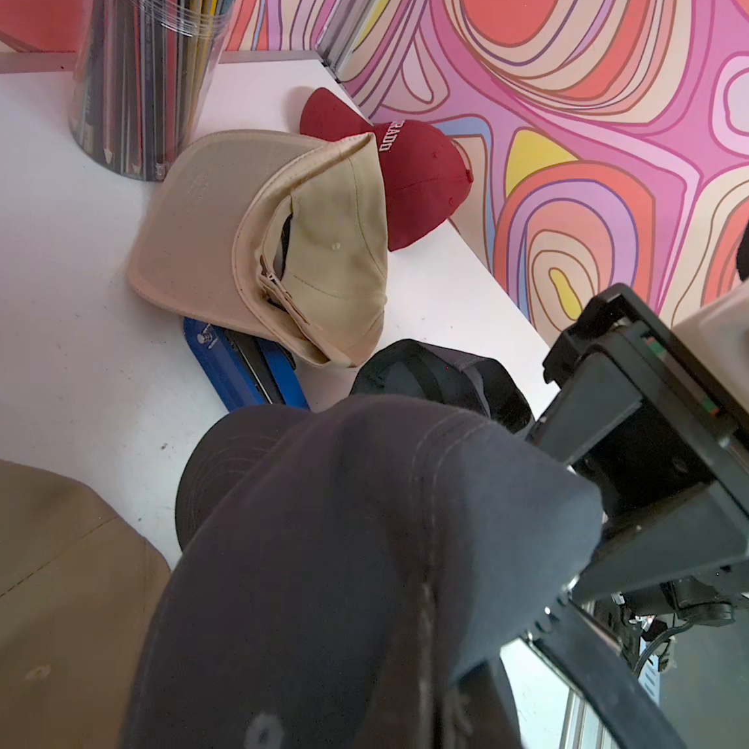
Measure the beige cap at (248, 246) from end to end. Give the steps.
Actual span ≈ 21.8 cm
Edges: (136, 243), (387, 251)
Apparent span = √((387 - 136)² + (251 - 243)²) = 251 px
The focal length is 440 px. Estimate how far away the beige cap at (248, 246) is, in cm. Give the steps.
Distance = focal length × actual span / apparent span = 440 × 21.8 / 251 = 38.2 cm
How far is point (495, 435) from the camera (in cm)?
9.8
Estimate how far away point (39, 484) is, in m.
0.222
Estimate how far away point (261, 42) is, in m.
0.587
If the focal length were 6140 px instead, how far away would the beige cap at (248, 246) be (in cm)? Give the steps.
Distance = focal length × actual span / apparent span = 6140 × 21.8 / 251 = 533.3 cm
